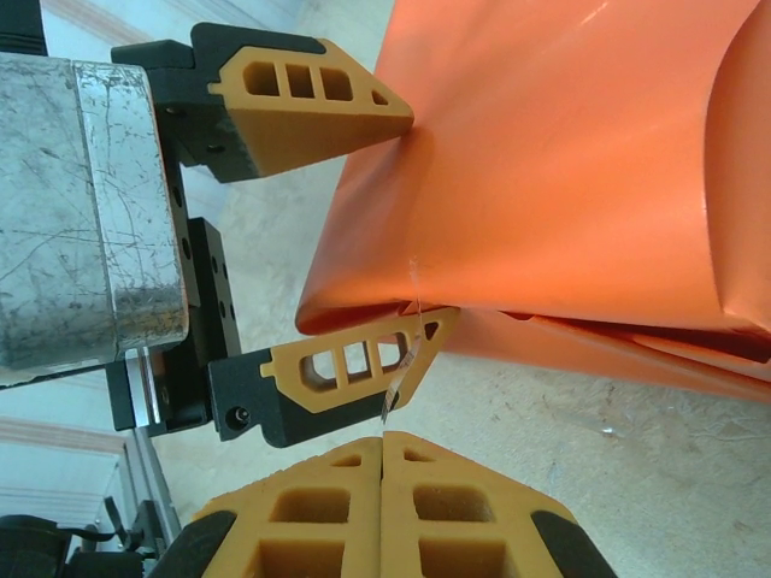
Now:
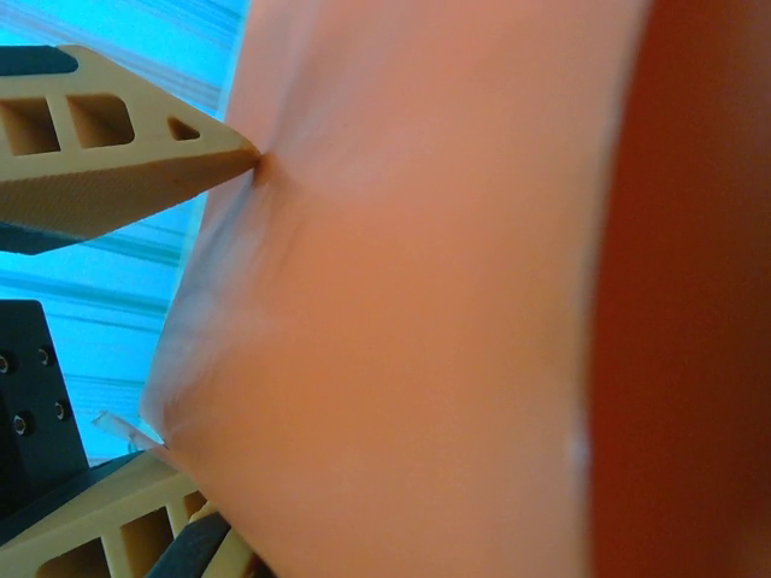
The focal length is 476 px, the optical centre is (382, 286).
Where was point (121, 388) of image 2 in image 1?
hidden
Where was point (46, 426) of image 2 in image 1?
[228, 313]
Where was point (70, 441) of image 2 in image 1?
[237, 329]
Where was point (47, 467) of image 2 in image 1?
[230, 340]
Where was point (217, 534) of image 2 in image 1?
on the gripper
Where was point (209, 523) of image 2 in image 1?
on the gripper
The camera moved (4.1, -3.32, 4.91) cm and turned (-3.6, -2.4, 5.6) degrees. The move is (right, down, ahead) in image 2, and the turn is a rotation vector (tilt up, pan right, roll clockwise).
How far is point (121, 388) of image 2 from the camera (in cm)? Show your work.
In image 1: hidden, so can't triangulate
Depth by eye ≈ 63.2 cm
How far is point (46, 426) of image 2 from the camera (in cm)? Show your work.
In image 1: (228, 313)
Lens distortion: small
Without the rotation = (228, 313) rotated by (3.6, 2.4, -5.6) degrees = (252, 297)
Disparity in x = 252 - 46 = 206 px
Pixels from centre = 252 - 382 = -130 px
Depth = (focal length × move right - pixels from centre × move ahead) / disparity = (476 × 4.1 - (-130) × 4.91) / 206 = (1951.6 - (-638.3)) / 206 = 2589.9 / 206 = 12.6 cm
